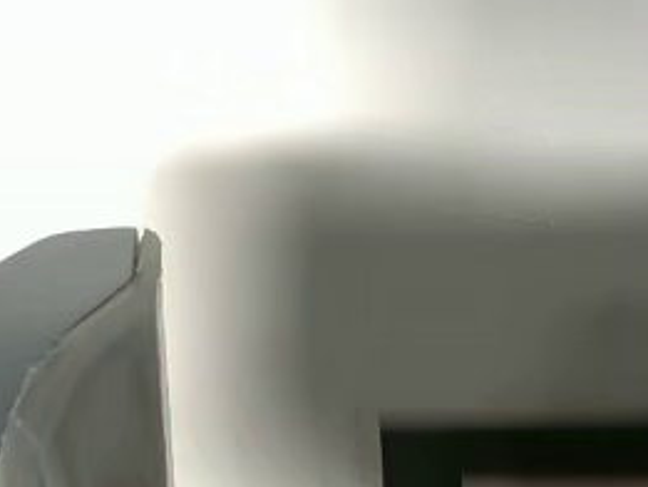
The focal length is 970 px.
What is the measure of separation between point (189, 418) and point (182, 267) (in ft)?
0.134

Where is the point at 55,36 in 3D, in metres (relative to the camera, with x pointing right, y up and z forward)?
(-0.053, 0.041, 0.190)

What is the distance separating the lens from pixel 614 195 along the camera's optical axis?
0.200m

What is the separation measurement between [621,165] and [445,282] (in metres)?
0.040

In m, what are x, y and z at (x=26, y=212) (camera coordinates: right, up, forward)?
(-0.065, 0.007, 0.207)

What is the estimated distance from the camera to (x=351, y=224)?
20.5 cm

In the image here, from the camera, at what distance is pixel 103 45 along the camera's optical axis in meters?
0.190

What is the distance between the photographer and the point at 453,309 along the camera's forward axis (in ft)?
0.697

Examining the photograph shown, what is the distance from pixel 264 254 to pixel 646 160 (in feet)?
0.247

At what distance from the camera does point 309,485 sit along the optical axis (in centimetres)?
23.6

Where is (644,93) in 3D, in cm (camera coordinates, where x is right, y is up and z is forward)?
(5.7, 2.7, 19.1)

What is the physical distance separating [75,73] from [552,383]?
0.396 ft

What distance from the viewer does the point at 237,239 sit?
208 millimetres

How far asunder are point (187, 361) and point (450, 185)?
71mm

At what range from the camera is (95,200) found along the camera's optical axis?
0.672 ft

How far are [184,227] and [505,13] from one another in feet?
0.245

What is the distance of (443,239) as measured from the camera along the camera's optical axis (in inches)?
8.08

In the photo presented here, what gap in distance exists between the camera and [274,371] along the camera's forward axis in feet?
0.727
